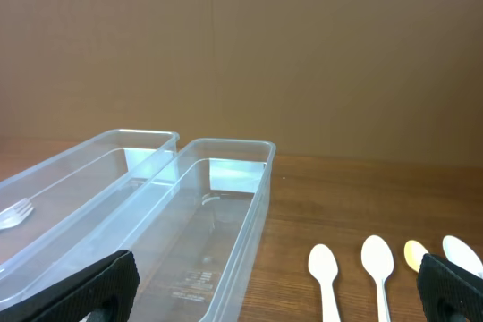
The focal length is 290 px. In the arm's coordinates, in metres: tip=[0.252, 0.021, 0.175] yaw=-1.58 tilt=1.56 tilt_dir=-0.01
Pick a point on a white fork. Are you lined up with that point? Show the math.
White fork: pixel (16, 213)
Spot straight below the gripper: below the image
Offset right in the image ≈ -0.307 m
Offset up in the image ≈ 0.206 m
Image right, in the arm's axes = (cos(yaw), sin(yaw)) = (cos(-1.58), sin(-1.58)) = (-0.009, -1.000)
Image up, in the arm's axes = (-sin(yaw), cos(yaw)) = (1.000, -0.009)
Move = offset right × image right + offset up × image up = -0.307 × (-0.009, -1.000) + 0.206 × (1.000, -0.009) = (0.209, 0.305) m
New position = tip + move = (0.252, 0.021) + (0.209, 0.305) = (0.461, 0.326) m
Distance to move = √(0.209² + 0.305²) = 0.370 m
Lined up (within 0.02 m)? 0.370 ≥ 0.02, so no
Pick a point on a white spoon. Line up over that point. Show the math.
White spoon: pixel (376, 251)
Spot straight below the gripper: below the image
Offset right in the image ≈ 0.120 m
Offset up in the image ≈ 0.198 m
Image right, in the arm's axes = (cos(yaw), sin(yaw)) = (cos(-1.58), sin(-1.58)) = (-0.009, -1.000)
Image up, in the arm's axes = (-sin(yaw), cos(yaw)) = (1.000, -0.009)
Move = offset right × image right + offset up × image up = 0.120 × (-0.009, -1.000) + 0.198 × (1.000, -0.009) = (0.197, -0.122) m
New position = tip + move = (0.252, 0.021) + (0.197, -0.122) = (0.449, -0.101) m
Distance to move = √(0.197² + (-0.122)²) = 0.232 m
Lined up to begin with (within 0.02 m)? 0.232 ≥ 0.02, so no
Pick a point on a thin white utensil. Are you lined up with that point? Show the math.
Thin white utensil: pixel (460, 254)
Spot straight below the gripper: below the image
Offset right in the image ≈ 0.221 m
Offset up in the image ≈ 0.197 m
Image right, in the arm's axes = (cos(yaw), sin(yaw)) = (cos(-1.58), sin(-1.58)) = (-0.009, -1.000)
Image up, in the arm's axes = (-sin(yaw), cos(yaw)) = (1.000, -0.009)
Move = offset right × image right + offset up × image up = 0.221 × (-0.009, -1.000) + 0.197 × (1.000, -0.009) = (0.195, -0.223) m
New position = tip + move = (0.252, 0.021) + (0.195, -0.223) = (0.447, -0.202) m
Distance to move = √(0.195² + (-0.223)²) = 0.296 m
Lined up (within 0.02 m)? 0.296 ≥ 0.02, so no
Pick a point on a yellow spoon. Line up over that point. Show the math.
Yellow spoon: pixel (414, 249)
Spot straight below the gripper: below the image
Offset right in the image ≈ 0.169 m
Offset up in the image ≈ 0.204 m
Image right, in the arm's axes = (cos(yaw), sin(yaw)) = (cos(-1.58), sin(-1.58)) = (-0.009, -1.000)
Image up, in the arm's axes = (-sin(yaw), cos(yaw)) = (1.000, -0.009)
Move = offset right × image right + offset up × image up = 0.169 × (-0.009, -1.000) + 0.204 × (1.000, -0.009) = (0.202, -0.171) m
New position = tip + move = (0.252, 0.021) + (0.202, -0.171) = (0.454, -0.150) m
Distance to move = √(0.202² + (-0.171)²) = 0.265 m
Lined up to begin with (within 0.02 m)? 0.265 ≥ 0.02, so no
